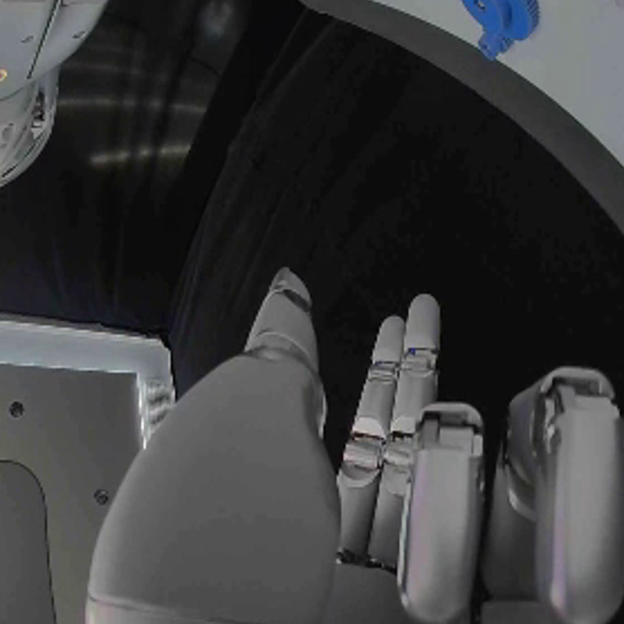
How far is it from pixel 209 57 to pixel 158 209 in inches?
17.39

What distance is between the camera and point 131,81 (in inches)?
28.13

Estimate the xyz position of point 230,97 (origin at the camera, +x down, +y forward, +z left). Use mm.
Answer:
(-522, 838, 237)

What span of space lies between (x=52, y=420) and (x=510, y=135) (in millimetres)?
1383

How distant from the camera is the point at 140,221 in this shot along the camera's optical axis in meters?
0.954

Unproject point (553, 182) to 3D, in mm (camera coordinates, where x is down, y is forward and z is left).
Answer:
(-127, 272, -262)

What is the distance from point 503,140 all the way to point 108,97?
945mm

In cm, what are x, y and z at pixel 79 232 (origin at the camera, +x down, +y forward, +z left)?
(-25.4, 87.1, 78.2)

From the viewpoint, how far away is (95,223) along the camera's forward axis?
882 millimetres

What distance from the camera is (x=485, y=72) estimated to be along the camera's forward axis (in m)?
0.274

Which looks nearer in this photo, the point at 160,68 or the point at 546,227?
the point at 546,227

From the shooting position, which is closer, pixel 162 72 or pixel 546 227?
pixel 546 227

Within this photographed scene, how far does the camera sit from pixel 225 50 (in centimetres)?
73.5

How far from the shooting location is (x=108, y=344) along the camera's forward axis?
1117mm

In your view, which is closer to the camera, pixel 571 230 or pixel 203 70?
pixel 571 230

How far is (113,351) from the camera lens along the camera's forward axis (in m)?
1.118

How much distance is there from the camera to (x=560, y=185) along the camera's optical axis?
0.870 ft

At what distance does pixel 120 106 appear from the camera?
0.728 meters

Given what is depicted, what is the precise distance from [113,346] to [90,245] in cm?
37.5

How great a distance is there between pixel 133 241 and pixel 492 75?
3.583 feet

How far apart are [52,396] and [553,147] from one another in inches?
56.22
